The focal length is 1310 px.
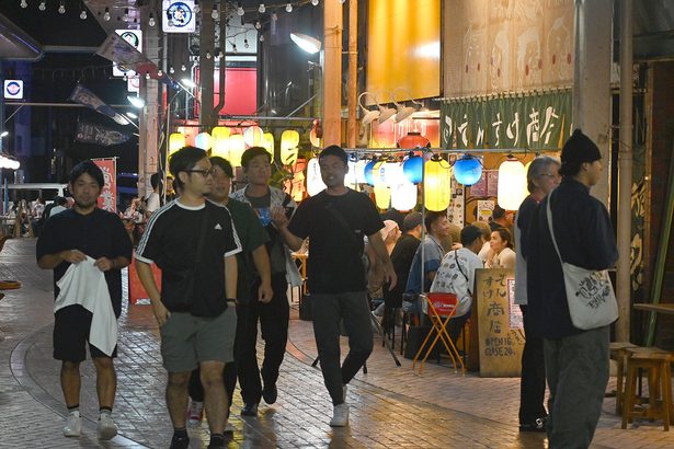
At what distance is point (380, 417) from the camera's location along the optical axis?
1105 cm

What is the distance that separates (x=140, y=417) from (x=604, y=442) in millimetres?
3800

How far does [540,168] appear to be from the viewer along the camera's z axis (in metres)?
9.96

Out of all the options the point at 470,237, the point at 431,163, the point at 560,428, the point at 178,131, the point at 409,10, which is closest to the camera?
the point at 560,428

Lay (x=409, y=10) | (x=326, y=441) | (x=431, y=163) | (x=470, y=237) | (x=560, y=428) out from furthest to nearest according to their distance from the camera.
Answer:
(x=409, y=10) > (x=431, y=163) > (x=470, y=237) > (x=326, y=441) > (x=560, y=428)

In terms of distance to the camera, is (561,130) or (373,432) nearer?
(373,432)

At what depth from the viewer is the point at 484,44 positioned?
747 inches

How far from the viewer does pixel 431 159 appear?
17172mm

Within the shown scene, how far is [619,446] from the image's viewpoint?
9.91 metres

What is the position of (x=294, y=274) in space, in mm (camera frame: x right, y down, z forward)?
(-367, 428, 11227)

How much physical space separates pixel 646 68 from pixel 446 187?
3.62 meters

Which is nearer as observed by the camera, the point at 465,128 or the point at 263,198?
the point at 263,198

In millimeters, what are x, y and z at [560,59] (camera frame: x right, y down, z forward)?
(2785, -2055, 16281)

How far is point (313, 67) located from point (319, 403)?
2043 centimetres

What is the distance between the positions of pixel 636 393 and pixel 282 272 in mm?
3339

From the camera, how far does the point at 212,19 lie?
3111 centimetres

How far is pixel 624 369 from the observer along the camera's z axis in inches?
456

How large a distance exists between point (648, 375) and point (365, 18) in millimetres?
15697

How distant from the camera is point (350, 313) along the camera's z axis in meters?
10.5

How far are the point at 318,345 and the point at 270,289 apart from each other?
2.92ft

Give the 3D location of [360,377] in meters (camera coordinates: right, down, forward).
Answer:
(0.24, 1.60, 13.64)

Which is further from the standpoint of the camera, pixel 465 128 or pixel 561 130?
pixel 465 128

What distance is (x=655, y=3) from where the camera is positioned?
45.7 feet
